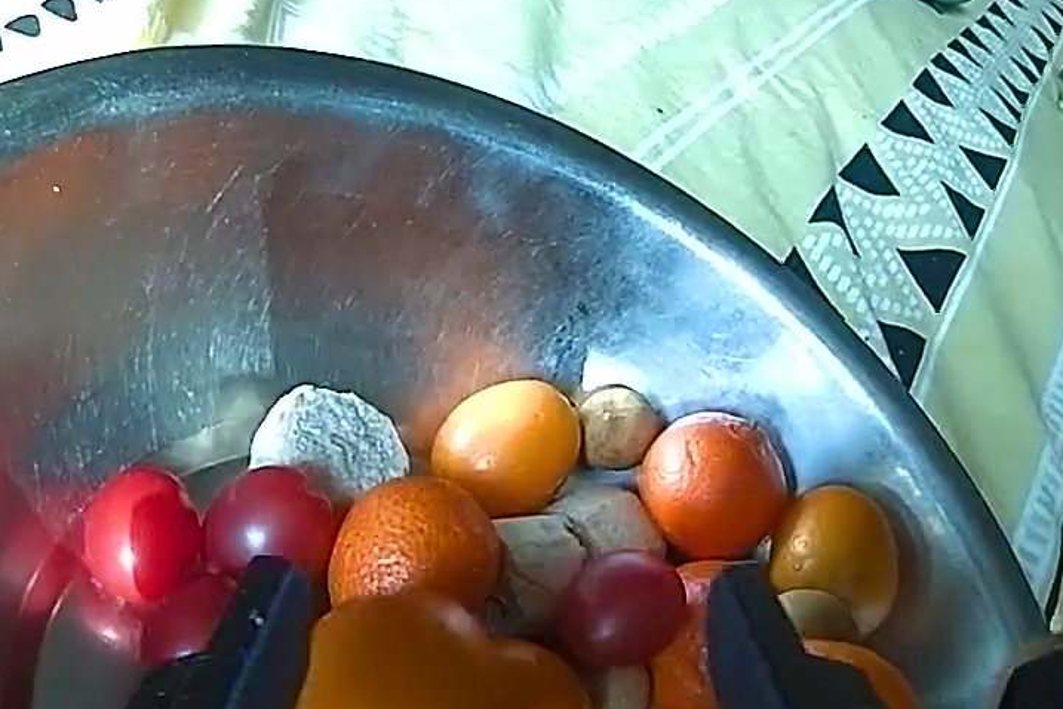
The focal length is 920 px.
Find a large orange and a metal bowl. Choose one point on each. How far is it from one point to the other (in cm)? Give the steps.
Large orange: at (417, 536), depth: about 18.4 cm
Metal bowl: at (88, 267), depth: about 17.5 cm
Difference in the image plane: about 8.8 cm
Depth difference = 18.4 - 17.5 = 0.9 cm
Distance = sqrt(difference in the image plane^2 + depth difference^2) = sqrt(8.8^2 + 0.9^2) = 8.8 cm
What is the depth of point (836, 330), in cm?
24.4
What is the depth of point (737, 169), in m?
0.388
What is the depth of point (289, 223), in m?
0.215
